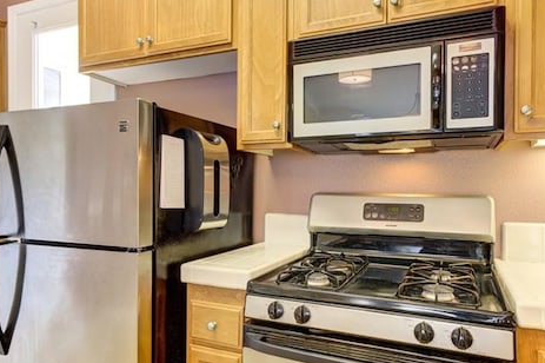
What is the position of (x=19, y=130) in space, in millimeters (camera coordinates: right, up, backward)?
(-981, 197, -1562)

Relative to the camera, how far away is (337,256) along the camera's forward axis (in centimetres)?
165

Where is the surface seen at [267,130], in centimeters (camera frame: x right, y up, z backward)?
(-2, 21, -155)

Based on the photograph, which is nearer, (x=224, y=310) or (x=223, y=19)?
(x=224, y=310)

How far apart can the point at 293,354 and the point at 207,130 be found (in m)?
0.97

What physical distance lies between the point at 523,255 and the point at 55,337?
72.5 inches

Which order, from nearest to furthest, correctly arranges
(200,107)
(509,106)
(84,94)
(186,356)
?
1. (509,106)
2. (186,356)
3. (200,107)
4. (84,94)

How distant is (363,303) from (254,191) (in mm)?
1051

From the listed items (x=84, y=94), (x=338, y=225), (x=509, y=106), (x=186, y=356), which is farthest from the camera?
(x=84, y=94)

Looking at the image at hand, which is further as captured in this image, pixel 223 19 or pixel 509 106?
pixel 223 19

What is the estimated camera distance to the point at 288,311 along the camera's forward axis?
117 cm

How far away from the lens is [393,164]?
1.69 meters

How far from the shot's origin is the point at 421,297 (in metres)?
1.06

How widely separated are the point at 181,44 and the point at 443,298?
1.48 meters

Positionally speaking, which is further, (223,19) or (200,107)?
(200,107)

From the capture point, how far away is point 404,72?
1.29 metres

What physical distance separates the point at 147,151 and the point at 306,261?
0.76 m

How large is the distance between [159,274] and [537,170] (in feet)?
4.97

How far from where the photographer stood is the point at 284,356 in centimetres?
115

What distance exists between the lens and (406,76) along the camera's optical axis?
1281 millimetres

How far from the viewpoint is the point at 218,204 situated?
1.68 m

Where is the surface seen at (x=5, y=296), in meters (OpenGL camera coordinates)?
(-1.06, -0.46, -1.58)

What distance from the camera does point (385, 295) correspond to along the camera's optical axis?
1.11 m
